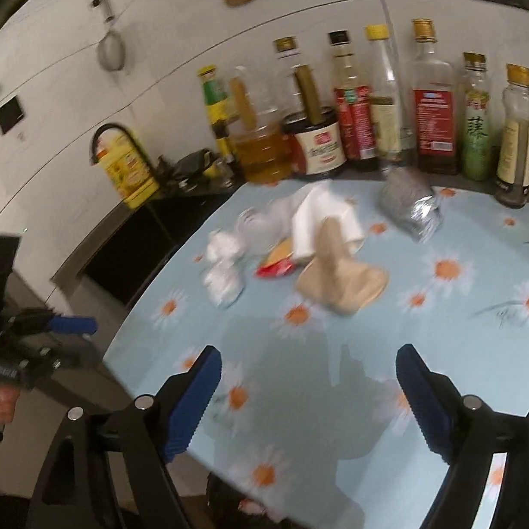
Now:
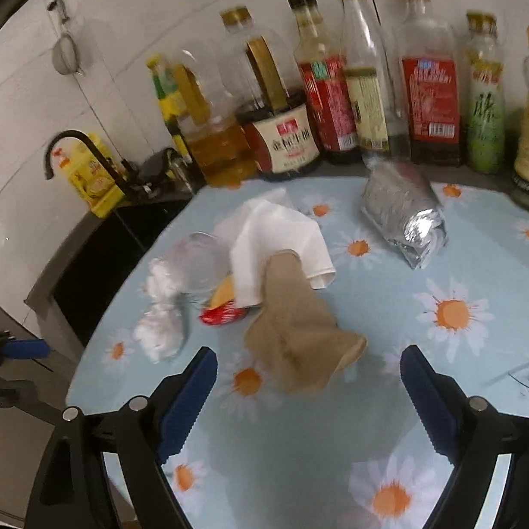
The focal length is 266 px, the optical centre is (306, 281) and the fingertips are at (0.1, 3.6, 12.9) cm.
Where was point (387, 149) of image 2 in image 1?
[399, 160]
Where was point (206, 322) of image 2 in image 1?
[261, 276]
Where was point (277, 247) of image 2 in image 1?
[327, 217]
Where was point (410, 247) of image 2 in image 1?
[415, 224]
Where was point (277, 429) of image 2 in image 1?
[322, 345]
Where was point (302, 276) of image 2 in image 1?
[342, 240]
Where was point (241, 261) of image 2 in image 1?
[300, 225]
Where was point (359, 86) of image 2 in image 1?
[380, 110]
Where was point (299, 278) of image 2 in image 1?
[340, 241]
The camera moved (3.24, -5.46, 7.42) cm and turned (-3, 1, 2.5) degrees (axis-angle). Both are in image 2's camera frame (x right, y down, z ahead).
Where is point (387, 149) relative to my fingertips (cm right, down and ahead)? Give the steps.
Match in image 1: (399, 160)
Lens distortion: too large to triangulate
Depth by eye: about 26.7 cm
Right of the camera: about 9.3 cm
Down from the camera: about -15.1 cm
Offset = (right, down, depth) - fingertips = (9.3, -15.1, 26.7) - (0.1, 3.6, 12.9) = (9.2, -18.7, 13.8) cm
Would the fingertips close on that exact spot? no
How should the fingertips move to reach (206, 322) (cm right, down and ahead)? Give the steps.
Match in image 1: (261, 276)
Lens distortion: small
Without the rotation = (261, 276) rotated by (3, -1, -2.5) degrees = (256, 264)
Disparity in y = 264 - 322 = -58 px
Pixels from centre = 264 - 281 = -17 px
Depth = (focal length * move down - pixels from centre * move ahead) / disparity = (266 * (-5.46) - (-17) * 7.42) / (-58) = (-1452.36 - (-126.14)) / (-58) = -1326.22 / (-58) = 22.9 cm
Right of the camera: about -9.1 cm
Down from the camera: about 3.7 cm
Offset = (right, down, depth) - fingertips = (-9.1, 3.7, 22.9) - (0.1, 3.6, 12.9) = (-9.2, 0.1, 10.0) cm
Would the fingertips close on that exact spot? no
